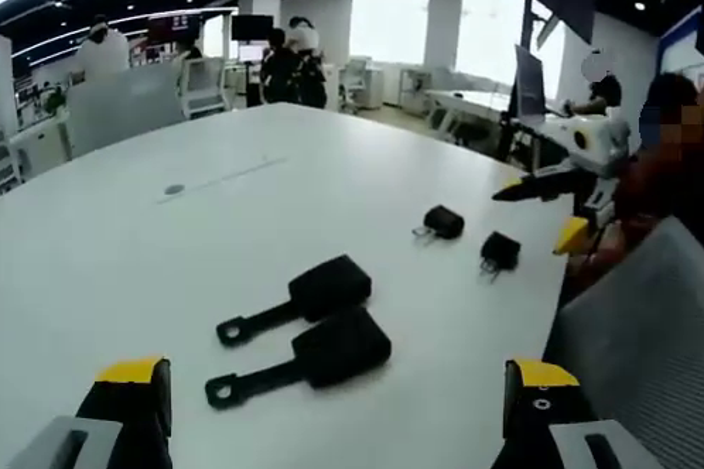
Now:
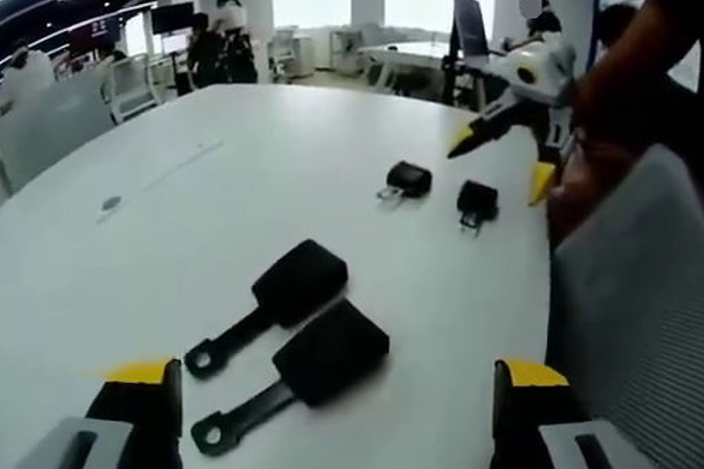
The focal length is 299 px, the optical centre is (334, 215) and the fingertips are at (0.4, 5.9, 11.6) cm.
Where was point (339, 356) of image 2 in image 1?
[346, 349]
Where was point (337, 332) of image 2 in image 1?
[350, 332]
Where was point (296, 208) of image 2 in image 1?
[339, 229]
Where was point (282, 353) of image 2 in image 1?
[299, 339]
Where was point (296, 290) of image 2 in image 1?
[324, 293]
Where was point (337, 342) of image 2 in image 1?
[348, 340]
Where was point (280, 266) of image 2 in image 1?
[315, 271]
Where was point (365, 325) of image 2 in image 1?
[374, 330]
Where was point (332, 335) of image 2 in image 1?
[346, 333]
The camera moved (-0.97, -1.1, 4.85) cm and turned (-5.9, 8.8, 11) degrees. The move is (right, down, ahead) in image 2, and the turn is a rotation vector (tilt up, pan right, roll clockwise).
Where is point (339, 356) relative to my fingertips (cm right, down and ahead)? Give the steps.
In image 1: (346, 349)
Lens distortion: small
Corrected for the turn = (346, 349) rotated by (5.9, -8.8, -11) degrees = (322, 313)
Parallax in y = 313 - 356 = -43 px
Pixels from centre = 313 - 215 = 98 px
Depth = (focal length * move down - pixels from centre * move ahead) / parallax = (299 * (-1.1) - 98 * 4.85) / (-43) = (-328.9 - 475.3) / (-43) = -804.2 / (-43) = 18.7 cm
Right of the camera ~ 0.3 cm
Down from the camera ~ 9.5 cm
Offset = (right, down, depth) - fingertips = (0.3, 9.5, 18.7) - (0.4, 5.9, 11.6) = (-0.1, 3.6, 7.1) cm
Is that point where the fingertips would close? no
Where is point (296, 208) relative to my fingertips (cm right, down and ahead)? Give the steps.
In image 1: (339, 229)
Lens distortion: small
Corrected for the turn = (339, 229) rotated by (5.9, -8.8, -11) degrees = (293, 202)
Parallax in y = 202 - 208 = -6 px, too small to triangulate
Depth ~ 36.2 cm
Right of the camera = (x - centre x) * depth / focal length = (296 - 334) * 36.2 / 299 = -4.6 cm
Down from the camera = (y - centre y) * depth / focal length = (208 - 215) * 36.2 / 299 = -0.8 cm
Offset = (right, down, depth) - fingertips = (-4.6, -0.8, 36.2) - (0.4, 5.9, 11.6) = (-5.0, -6.7, 24.6) cm
Is that point where the fingertips would close? no
